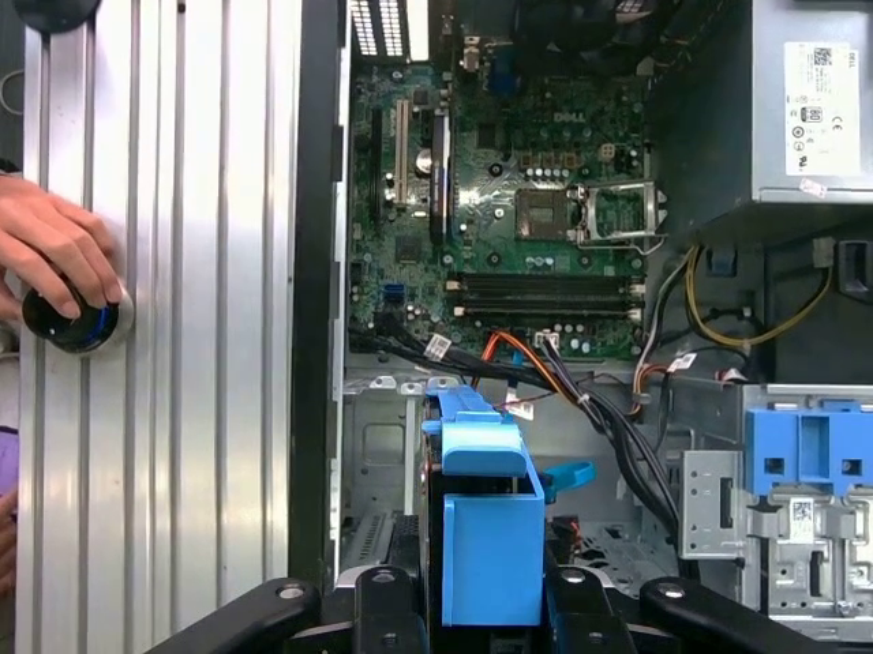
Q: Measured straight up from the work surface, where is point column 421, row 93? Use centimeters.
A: Approximately 1.8 cm
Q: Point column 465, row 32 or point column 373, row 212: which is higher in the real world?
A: Point column 465, row 32
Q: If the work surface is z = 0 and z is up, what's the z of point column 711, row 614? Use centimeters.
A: Approximately 36.0 cm
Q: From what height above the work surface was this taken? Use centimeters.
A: Approximately 46.2 cm
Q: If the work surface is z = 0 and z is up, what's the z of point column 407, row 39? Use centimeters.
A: Approximately 5.1 cm
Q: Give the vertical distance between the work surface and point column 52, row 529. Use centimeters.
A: Approximately 0.0 cm
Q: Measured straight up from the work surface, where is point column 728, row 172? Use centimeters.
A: Approximately 12.8 cm
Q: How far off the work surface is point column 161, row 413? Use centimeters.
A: Approximately 0.0 cm
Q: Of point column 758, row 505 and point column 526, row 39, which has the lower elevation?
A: Point column 526, row 39
